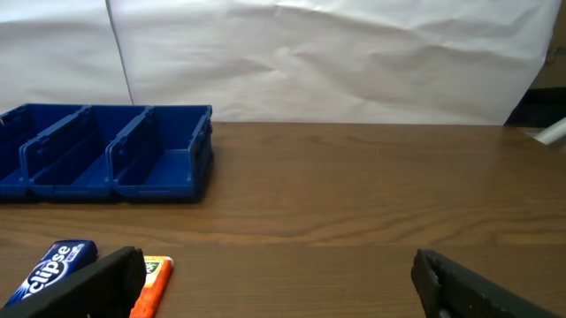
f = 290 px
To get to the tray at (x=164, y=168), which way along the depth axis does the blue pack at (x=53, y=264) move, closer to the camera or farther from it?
Farther.

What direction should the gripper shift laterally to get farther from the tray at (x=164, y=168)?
Right.

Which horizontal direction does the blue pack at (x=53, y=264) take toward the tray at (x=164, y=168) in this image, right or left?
Right.

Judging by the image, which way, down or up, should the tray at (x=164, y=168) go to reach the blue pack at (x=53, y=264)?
Down.

